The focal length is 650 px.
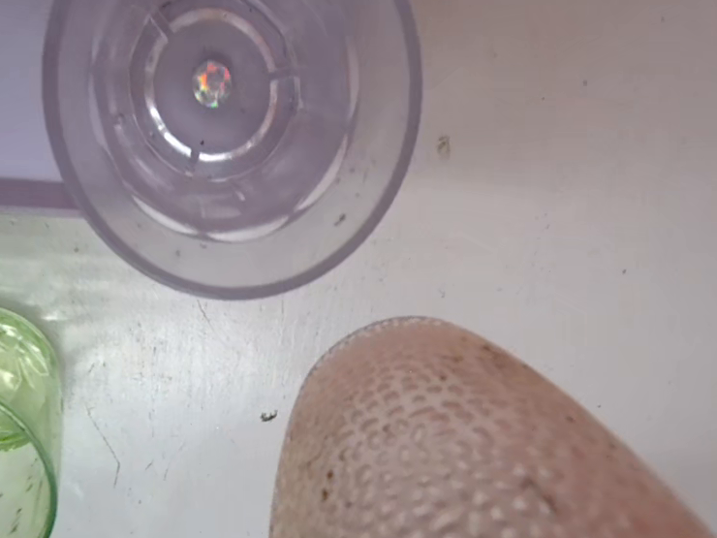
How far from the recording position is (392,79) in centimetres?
15.9

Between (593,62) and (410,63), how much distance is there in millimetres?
137

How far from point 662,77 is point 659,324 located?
99 mm

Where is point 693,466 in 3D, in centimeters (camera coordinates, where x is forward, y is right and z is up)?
(34.2, 16.5, -9.5)

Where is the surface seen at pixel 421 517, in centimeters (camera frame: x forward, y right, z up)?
(8.4, 0.8, -3.1)

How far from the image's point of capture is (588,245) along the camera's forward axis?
29.0 centimetres

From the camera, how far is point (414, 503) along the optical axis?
0.283ft

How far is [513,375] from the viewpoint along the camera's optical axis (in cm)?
11.8

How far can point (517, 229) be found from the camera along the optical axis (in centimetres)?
28.0

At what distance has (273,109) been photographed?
9.27 inches

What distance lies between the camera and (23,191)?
216 mm

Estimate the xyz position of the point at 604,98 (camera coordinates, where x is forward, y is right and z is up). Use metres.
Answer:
(0.275, 0.090, 0.058)

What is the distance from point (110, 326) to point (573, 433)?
19.1 cm

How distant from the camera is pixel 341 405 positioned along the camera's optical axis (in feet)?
0.385

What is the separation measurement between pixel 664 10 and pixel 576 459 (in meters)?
0.226

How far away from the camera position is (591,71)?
27.0 centimetres
